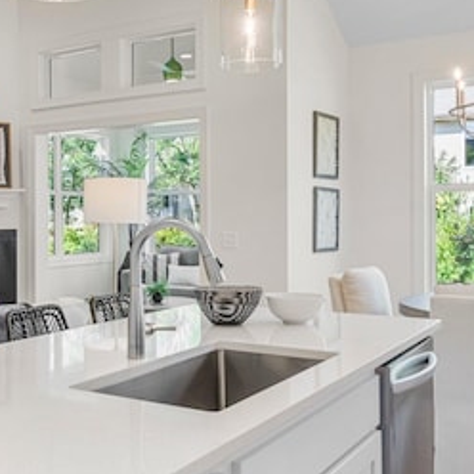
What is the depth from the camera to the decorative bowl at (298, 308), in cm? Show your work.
Edges: (267, 304), (323, 304)
Actual size across the line of sight ≈ 18.9 cm
Apparent size = 323 - 267 = 56 px
Focal length ≈ 730 px
Distance from the camera = focal length * actual size / apparent size = 730 * 18.9 / 56 = 246.4 cm
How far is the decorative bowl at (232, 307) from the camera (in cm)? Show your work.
Edges: (195, 295), (262, 295)
Actual size across the line of sight ≈ 22.7 cm
Apparent size = 262 - 195 = 67 px
Distance from the camera = focal length * actual size / apparent size = 730 * 22.7 / 67 = 247.3 cm
